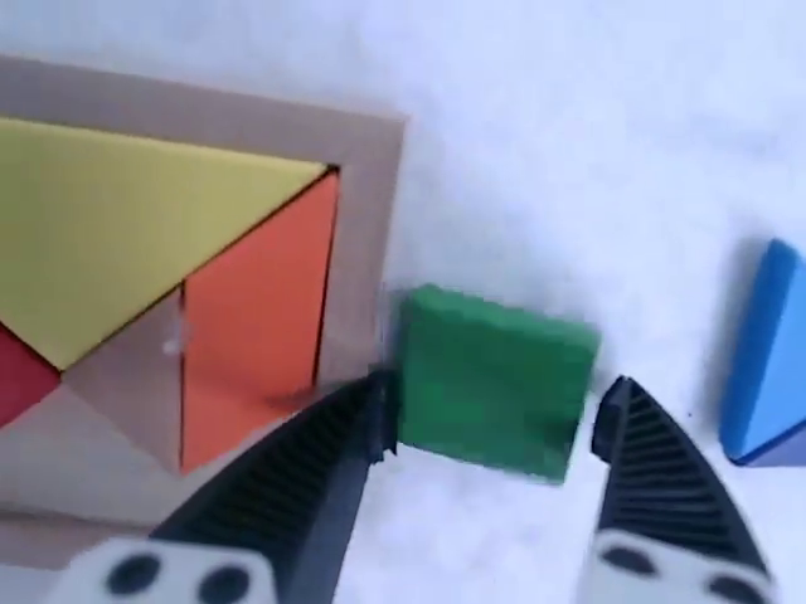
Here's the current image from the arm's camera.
### So how far away from us is the green square block in this picture in centimetres?
12.3

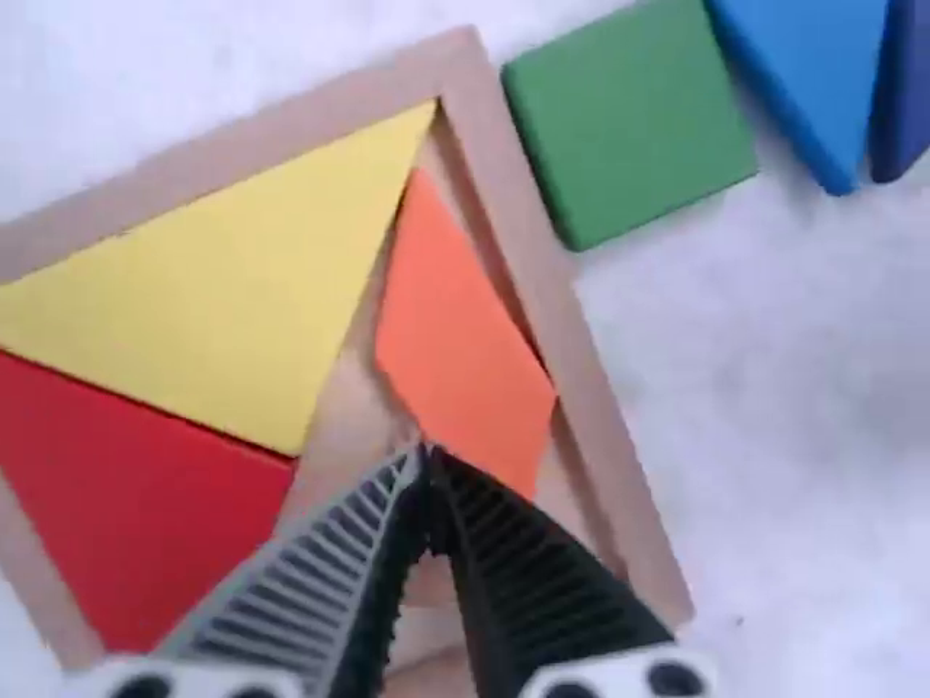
### So how far away from us is the green square in this picture in centimetres?
10.9

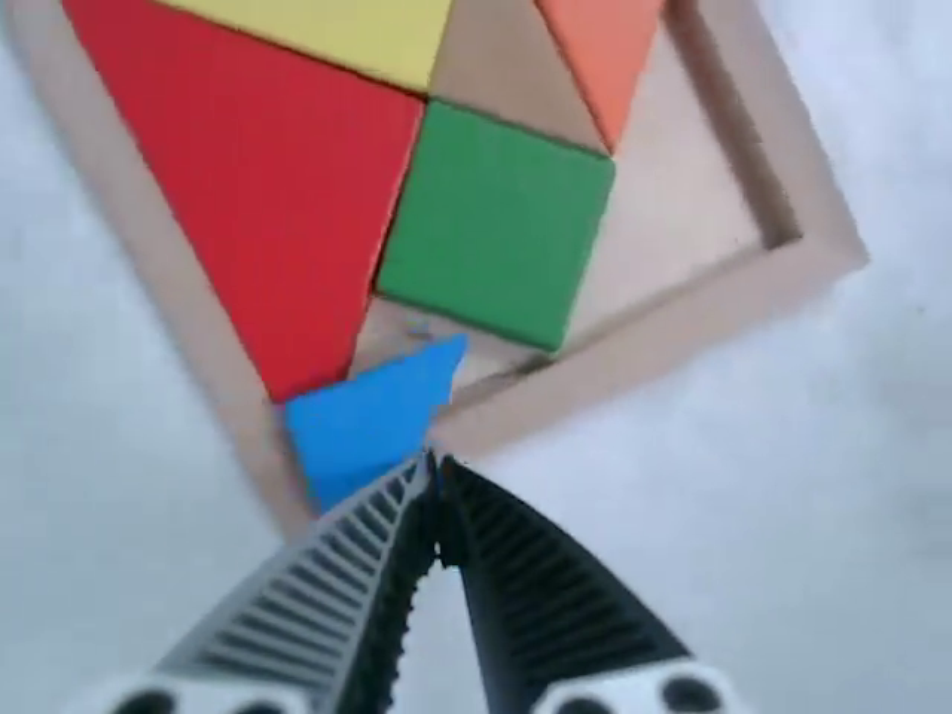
### So how far away from us is the orange triangle at (x=603, y=45) in this picture in centimetres?
11.5

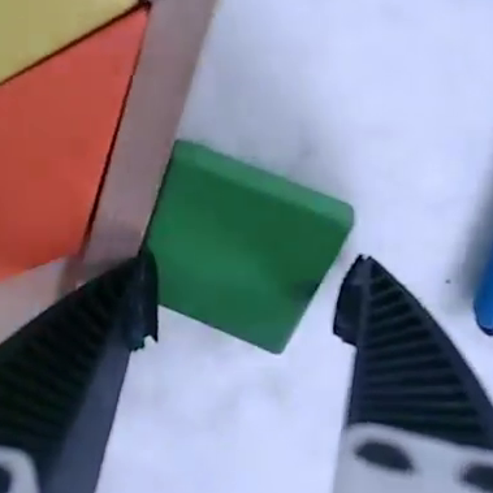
### So how far away from us is the green square in this picture in centimetres?
12.5

